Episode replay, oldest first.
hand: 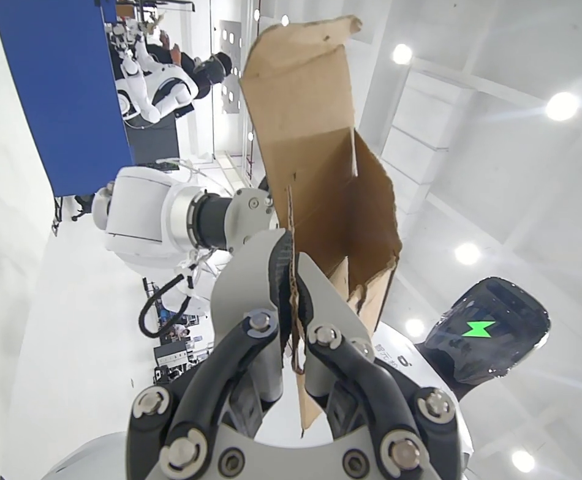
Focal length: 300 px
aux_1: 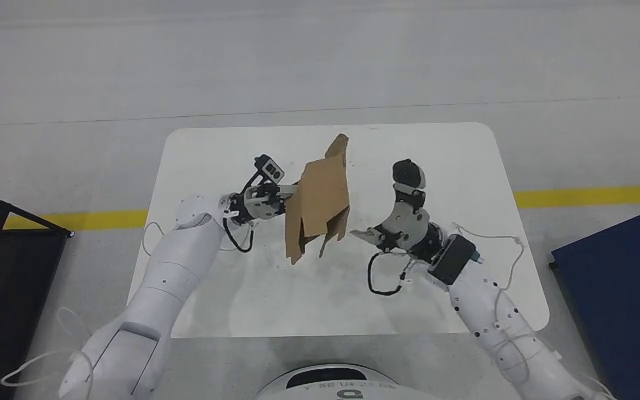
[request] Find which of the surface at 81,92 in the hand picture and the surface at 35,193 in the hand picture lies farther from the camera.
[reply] Of the two, the surface at 81,92 in the hand picture and the surface at 35,193 in the hand picture, the farther is the surface at 81,92 in the hand picture.
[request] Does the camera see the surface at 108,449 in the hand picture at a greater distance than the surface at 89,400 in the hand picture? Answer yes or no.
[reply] no
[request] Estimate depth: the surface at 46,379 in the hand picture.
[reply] The estimated depth of the surface at 46,379 in the hand picture from the camera is 197 cm.
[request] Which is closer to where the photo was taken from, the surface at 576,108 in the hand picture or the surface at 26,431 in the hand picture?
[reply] Between the surface at 26,431 in the hand picture and the surface at 576,108 in the hand picture, the nearer to the camera turns out to be the surface at 26,431 in the hand picture.
